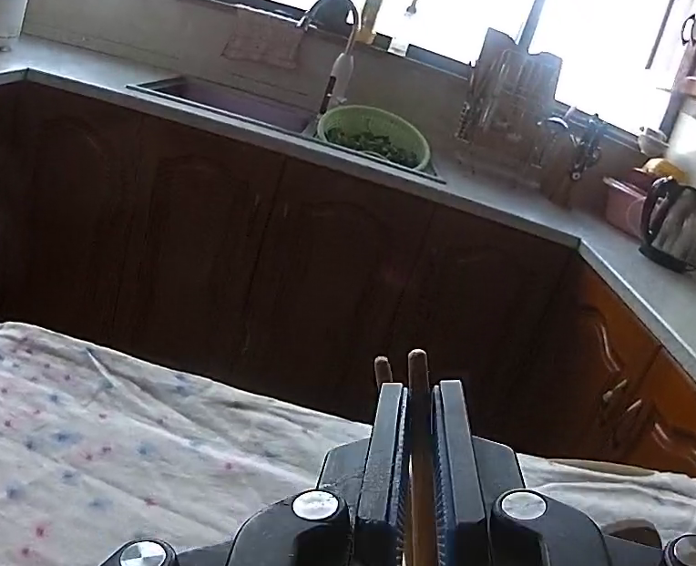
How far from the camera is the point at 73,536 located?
286 mm

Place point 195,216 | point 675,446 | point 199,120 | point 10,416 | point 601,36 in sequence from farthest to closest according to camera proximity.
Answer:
point 601,36
point 195,216
point 199,120
point 675,446
point 10,416

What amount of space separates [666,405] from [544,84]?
1104 mm

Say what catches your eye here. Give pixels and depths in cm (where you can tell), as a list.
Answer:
- thin brown wooden chopstick (424,532)
- white dotted cloth (14,478): 30.4 cm

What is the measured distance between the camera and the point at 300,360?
1.427 metres

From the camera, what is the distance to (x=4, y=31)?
3.940ft

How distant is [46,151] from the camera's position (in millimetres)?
1218

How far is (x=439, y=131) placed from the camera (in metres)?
1.708

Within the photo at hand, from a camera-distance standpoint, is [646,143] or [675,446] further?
[646,143]

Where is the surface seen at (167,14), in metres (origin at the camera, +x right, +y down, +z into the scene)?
(-0.609, -0.855, 1.615)

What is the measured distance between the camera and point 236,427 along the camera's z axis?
425 mm

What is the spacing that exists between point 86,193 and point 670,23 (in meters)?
1.815

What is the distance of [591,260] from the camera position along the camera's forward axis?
117.2 cm

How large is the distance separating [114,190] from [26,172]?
26.0 cm

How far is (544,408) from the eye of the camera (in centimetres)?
121.3

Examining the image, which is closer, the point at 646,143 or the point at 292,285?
the point at 292,285

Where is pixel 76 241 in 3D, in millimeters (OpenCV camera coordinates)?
(-693, -98, 1315)

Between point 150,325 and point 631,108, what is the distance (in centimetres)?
178.1
